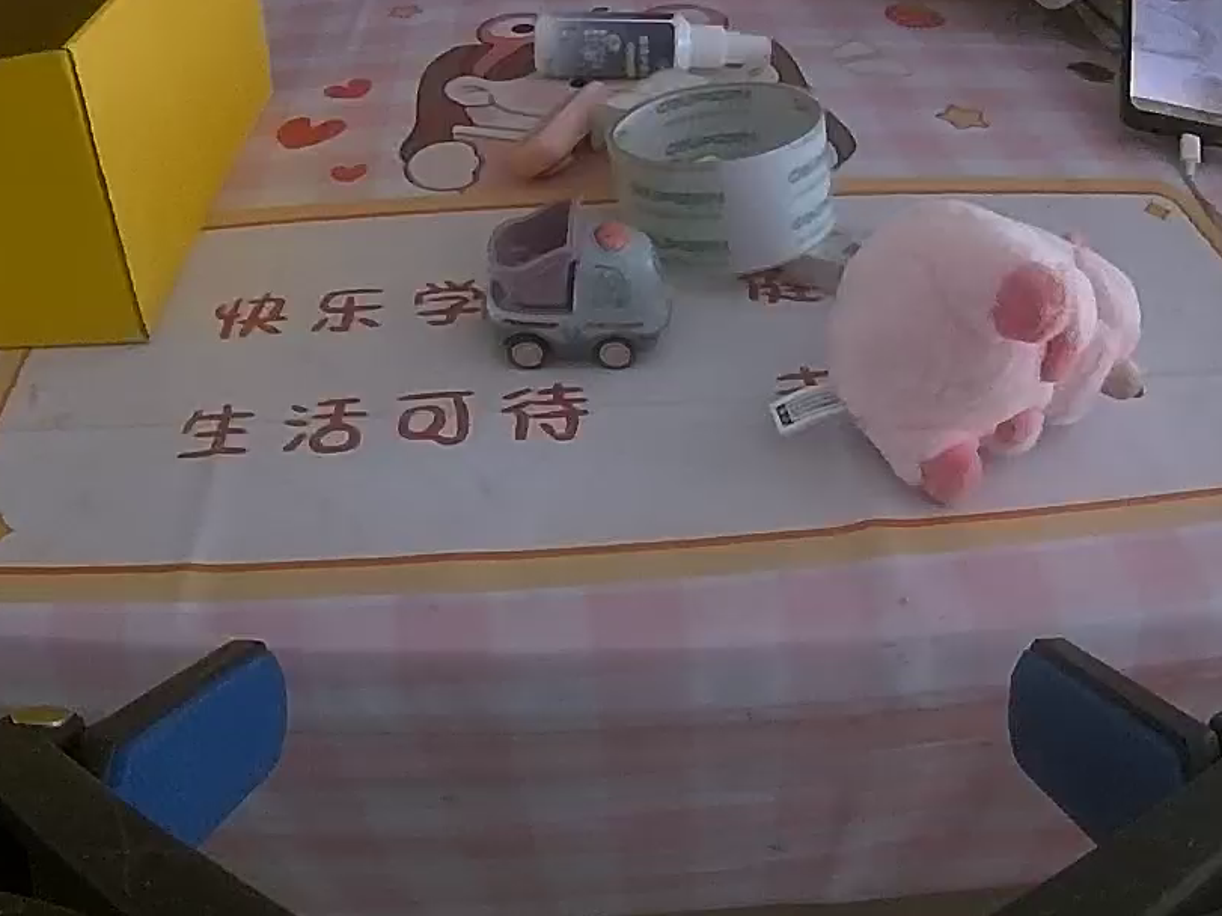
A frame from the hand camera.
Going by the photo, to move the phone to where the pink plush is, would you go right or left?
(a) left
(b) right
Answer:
a
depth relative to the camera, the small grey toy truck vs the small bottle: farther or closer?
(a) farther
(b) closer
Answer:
b
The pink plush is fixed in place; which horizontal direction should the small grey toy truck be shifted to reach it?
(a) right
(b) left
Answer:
a
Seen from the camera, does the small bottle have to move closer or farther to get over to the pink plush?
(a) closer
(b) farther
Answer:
a
